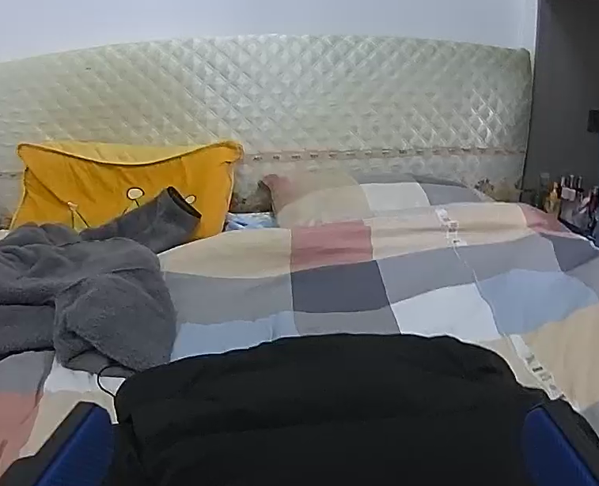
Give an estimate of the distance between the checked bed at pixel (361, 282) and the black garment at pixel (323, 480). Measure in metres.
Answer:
Approximately 0.638 metres
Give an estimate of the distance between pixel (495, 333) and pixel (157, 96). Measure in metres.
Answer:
Approximately 1.077 metres
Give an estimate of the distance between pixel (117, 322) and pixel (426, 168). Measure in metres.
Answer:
Approximately 1.091 metres
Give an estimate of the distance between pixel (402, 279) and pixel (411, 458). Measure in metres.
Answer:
Approximately 0.627 metres
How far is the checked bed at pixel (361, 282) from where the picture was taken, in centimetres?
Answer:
Approximately 96.5 centimetres
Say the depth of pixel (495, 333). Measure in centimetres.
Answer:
Approximately 80.4 centimetres
